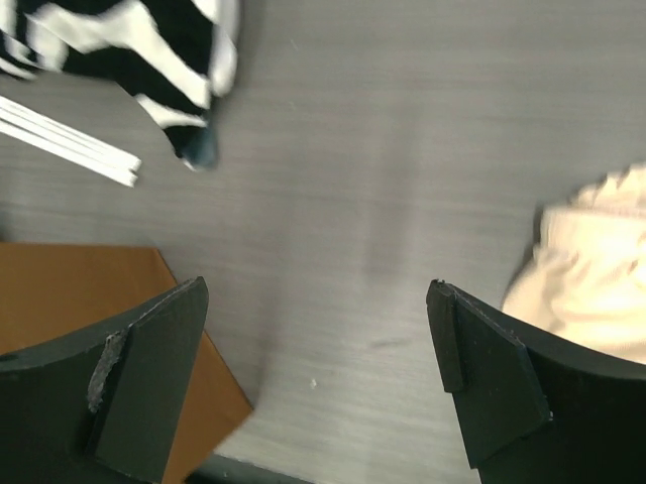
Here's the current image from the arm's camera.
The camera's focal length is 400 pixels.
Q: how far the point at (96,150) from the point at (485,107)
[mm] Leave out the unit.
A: 427
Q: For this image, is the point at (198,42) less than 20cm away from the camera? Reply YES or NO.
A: NO.
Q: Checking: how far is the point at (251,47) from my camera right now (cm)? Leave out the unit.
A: 42.0
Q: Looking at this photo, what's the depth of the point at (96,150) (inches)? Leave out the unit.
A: 18.1
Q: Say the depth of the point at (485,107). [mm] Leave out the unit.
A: 361
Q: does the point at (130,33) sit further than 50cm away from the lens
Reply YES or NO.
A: NO.
